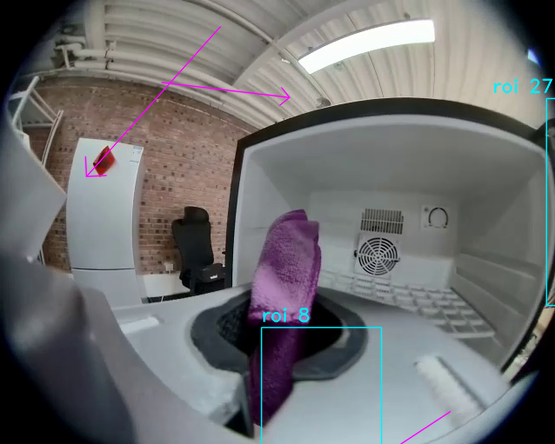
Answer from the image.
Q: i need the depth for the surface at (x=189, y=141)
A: ~117.4cm
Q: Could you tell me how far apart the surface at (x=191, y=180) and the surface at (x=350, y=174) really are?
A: ~158.5cm
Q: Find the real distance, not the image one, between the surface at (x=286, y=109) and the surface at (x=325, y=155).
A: ~224.5cm
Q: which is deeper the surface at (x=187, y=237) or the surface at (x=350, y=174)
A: the surface at (x=187, y=237)
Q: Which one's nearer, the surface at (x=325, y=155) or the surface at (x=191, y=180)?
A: the surface at (x=325, y=155)
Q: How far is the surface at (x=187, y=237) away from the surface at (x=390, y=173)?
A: ~140.7cm
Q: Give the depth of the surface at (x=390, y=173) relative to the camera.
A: ~13.0cm
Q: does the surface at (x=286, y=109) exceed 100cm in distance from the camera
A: yep
